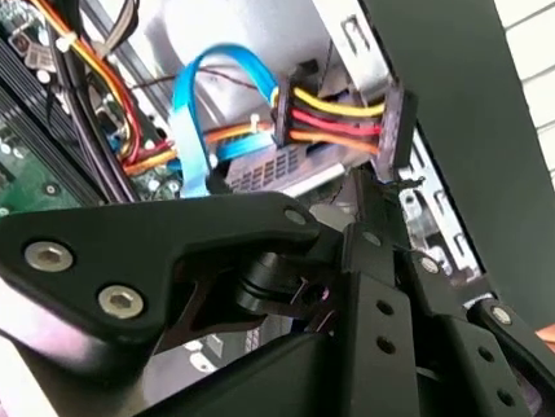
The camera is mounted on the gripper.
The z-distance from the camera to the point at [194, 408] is 6.5cm.
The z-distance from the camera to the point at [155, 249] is 8.7cm.
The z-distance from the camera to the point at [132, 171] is 29.4cm.
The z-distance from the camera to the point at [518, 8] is 31.4cm.
